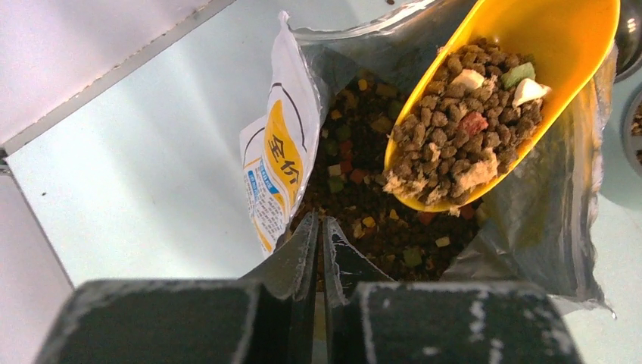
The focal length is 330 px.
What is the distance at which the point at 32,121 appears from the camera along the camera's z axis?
0.475m

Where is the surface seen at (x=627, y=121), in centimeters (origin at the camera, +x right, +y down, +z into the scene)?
(32.1, -6.4, 33.9)

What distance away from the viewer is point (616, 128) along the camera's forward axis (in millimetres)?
347

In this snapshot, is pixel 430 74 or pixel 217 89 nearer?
pixel 430 74

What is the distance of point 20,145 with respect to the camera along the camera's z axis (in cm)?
47.9

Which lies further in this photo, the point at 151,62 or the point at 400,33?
the point at 151,62

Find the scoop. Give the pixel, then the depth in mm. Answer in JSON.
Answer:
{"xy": [522, 68], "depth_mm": 149}

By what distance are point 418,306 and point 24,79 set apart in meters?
0.556

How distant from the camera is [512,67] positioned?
0.150 meters

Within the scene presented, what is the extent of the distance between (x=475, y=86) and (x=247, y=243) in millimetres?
355

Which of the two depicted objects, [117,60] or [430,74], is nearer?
[430,74]

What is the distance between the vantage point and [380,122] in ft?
0.962

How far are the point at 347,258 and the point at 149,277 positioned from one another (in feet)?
1.453

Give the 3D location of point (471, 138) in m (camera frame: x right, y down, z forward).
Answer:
(0.066, -0.020, 0.143)

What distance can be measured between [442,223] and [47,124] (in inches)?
22.06

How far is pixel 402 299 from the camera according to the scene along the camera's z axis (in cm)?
3.3

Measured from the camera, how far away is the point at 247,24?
17.36 inches

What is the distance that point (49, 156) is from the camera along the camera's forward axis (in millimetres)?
464
